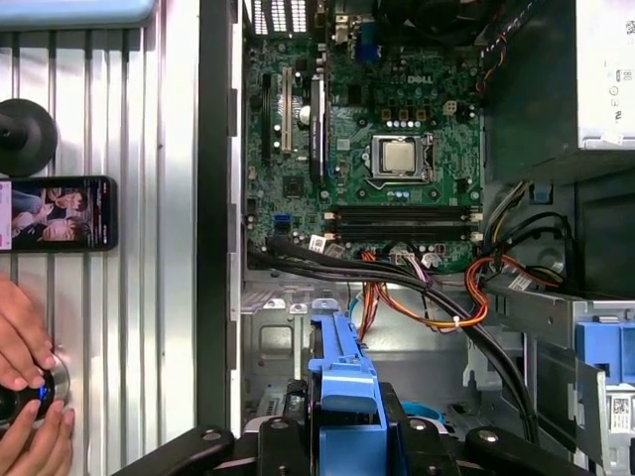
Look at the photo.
Q: What distance is the dark glossy smartphone at (x=59, y=212) from the camera at?
A: 0.41 m.
Q: Tell me the distance from the viewpoint to the small round black knob at (x=35, y=392).
A: 0.38 m.
Q: Say whether the spot at (x=255, y=325) is located less than 0.8 m from the camera that shot this.
A: Yes.
Q: Would you say the spot at (x=99, y=133) or the spot at (x=159, y=451) is farther from the camera?
A: The spot at (x=99, y=133).
Q: Roughly how far is the dark glossy smartphone at (x=59, y=212) from the small round black knob at (x=35, y=392) in the actual scene?
A: 0.18 m.
Q: Give me the direct distance from the spot at (x=412, y=174) to the spot at (x=534, y=320).
A: 0.18 m.
Q: Tell me the distance between the camera and the spot at (x=534, y=320).
A: 0.31 m.
